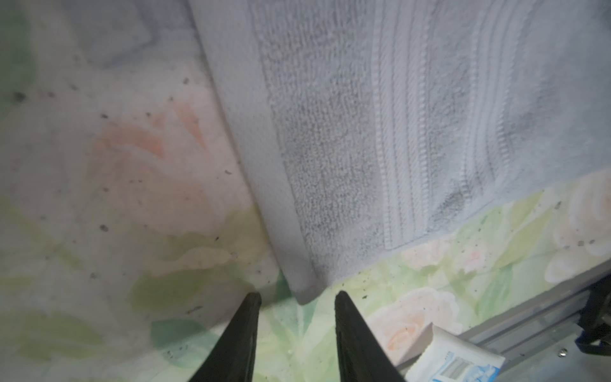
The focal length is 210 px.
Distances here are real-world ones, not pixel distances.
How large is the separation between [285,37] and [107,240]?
89 millimetres

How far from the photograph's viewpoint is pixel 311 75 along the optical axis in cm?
7.6

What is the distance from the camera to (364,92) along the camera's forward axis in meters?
0.082

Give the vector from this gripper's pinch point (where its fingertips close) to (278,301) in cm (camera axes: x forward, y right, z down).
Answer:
(1.0, -0.9, 0.2)

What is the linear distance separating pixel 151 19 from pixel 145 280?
0.083 meters

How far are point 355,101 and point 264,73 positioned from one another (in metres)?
0.035

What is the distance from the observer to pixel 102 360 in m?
0.089

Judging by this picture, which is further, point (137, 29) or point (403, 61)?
point (403, 61)

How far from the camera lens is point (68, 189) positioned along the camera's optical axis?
0.068 metres

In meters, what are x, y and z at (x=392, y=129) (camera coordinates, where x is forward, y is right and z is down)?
(0.089, 0.039, -0.021)

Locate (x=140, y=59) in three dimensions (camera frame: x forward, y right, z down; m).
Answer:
(0.063, -0.046, -0.034)

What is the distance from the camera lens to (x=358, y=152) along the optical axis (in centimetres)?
9.0

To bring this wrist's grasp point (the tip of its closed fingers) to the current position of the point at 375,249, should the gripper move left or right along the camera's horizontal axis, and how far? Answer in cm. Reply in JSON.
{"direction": "right", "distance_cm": 4.1}

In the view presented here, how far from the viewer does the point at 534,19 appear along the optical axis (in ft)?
0.295

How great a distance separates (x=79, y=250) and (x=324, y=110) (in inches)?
3.84

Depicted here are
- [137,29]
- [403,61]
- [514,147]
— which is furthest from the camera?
[514,147]

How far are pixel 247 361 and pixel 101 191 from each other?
0.074 m

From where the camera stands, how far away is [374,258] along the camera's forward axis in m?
0.112

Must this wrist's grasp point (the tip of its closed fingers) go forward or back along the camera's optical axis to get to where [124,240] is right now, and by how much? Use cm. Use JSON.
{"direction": "back", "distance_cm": 1.7}

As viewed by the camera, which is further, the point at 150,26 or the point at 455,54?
the point at 455,54

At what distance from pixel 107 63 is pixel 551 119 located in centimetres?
18.9

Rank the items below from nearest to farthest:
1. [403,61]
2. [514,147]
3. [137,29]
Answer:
[137,29] < [403,61] < [514,147]

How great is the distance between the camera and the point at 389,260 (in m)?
0.115

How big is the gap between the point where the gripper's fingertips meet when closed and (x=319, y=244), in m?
0.027

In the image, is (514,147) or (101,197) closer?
(101,197)

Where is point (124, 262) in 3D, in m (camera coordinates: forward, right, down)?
(0.079, -0.064, 0.027)

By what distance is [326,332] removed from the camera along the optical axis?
0.392ft
